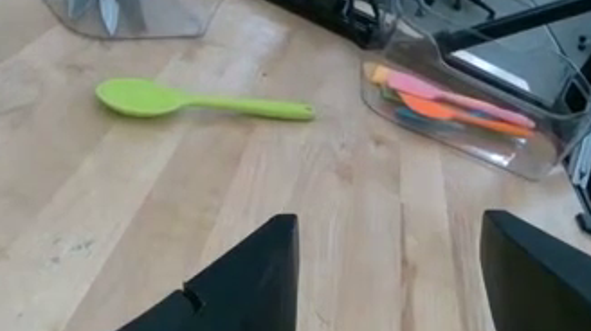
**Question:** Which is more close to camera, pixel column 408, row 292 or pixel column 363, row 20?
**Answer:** Pixel column 408, row 292.

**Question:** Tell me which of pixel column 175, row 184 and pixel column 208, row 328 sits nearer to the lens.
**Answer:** Pixel column 208, row 328.

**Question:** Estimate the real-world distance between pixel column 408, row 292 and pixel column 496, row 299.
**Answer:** 335 millimetres.

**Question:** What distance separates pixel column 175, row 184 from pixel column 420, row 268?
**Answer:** 193 millimetres.

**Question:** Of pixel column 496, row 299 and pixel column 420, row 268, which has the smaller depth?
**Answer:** Pixel column 496, row 299.

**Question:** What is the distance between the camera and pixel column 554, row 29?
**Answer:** 762 millimetres.

